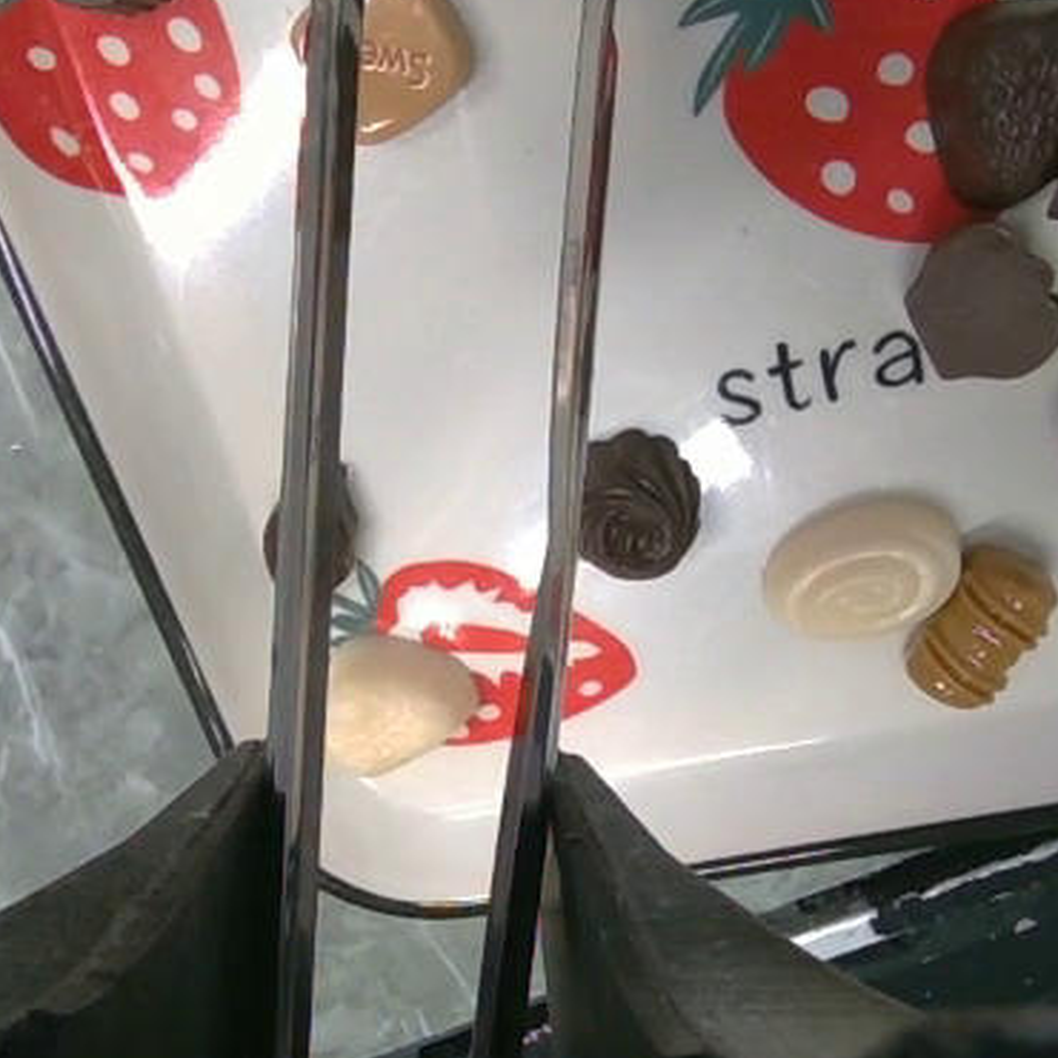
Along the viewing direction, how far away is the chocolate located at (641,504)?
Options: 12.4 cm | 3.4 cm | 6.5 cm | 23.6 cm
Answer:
23.6 cm
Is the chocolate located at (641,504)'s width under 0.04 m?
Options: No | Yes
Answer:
Yes
